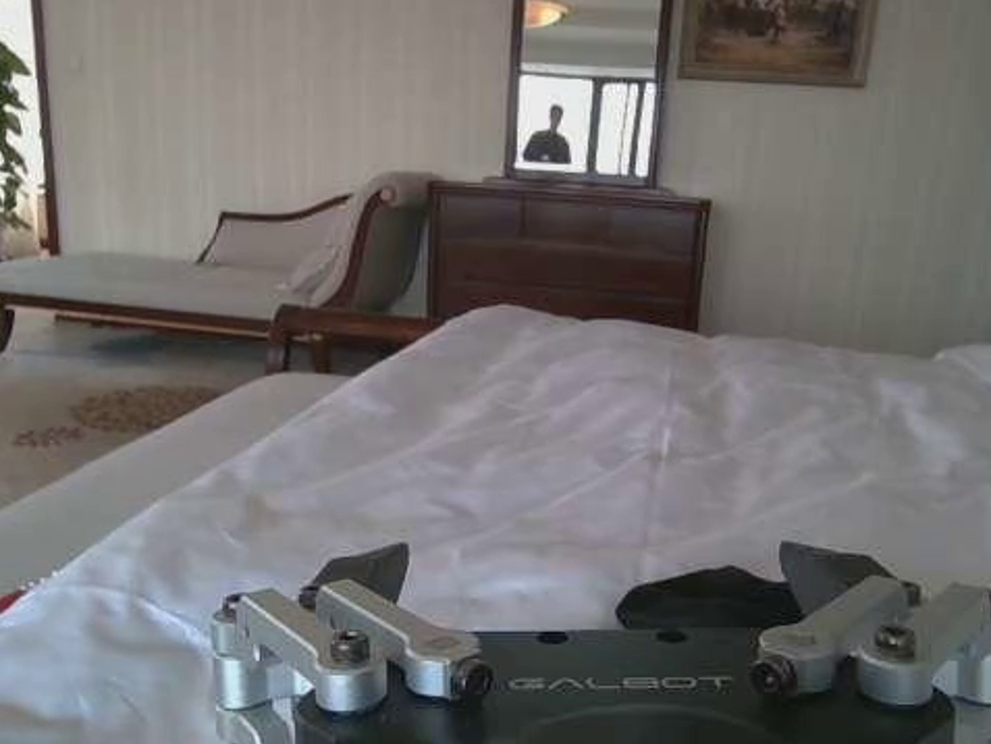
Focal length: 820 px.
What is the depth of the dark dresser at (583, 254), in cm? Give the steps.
Real size ≈ 112.7 cm
Edges: (432, 249), (704, 258)
Apparent size = sqrt((704 - 432)^2 + (258 - 249)^2) = 272 px
Distance from the camera = focal length * real size / apparent size = 820 * 112.7 / 272 = 339.8 cm
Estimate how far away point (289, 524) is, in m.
0.739
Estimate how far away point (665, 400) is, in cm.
125.7
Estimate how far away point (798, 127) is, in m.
3.588
